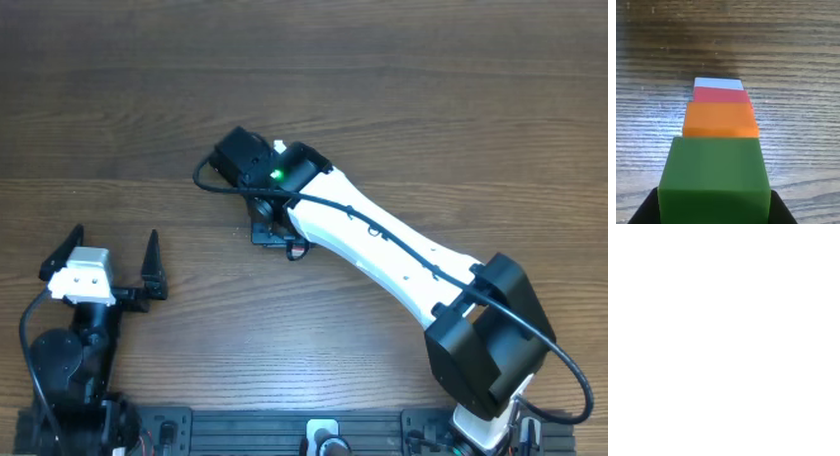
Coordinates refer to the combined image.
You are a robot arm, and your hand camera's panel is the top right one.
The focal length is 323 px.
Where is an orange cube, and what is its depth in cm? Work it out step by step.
Position in the image: (721, 120)
Opposite edges: (685, 120), (755, 120)
Span in the image = 755 - 685 = 70 px
True span ≈ 2.4 cm
Distance = focal length · true span / span in the image = 323 · 2.4 / 70 = 11.1 cm
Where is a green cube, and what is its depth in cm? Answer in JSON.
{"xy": [714, 187], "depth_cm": 8.0}
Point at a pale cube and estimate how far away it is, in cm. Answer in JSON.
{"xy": [717, 84], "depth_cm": 16.5}
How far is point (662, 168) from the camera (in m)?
0.201
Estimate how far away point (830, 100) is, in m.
0.189
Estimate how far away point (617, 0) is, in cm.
16.8
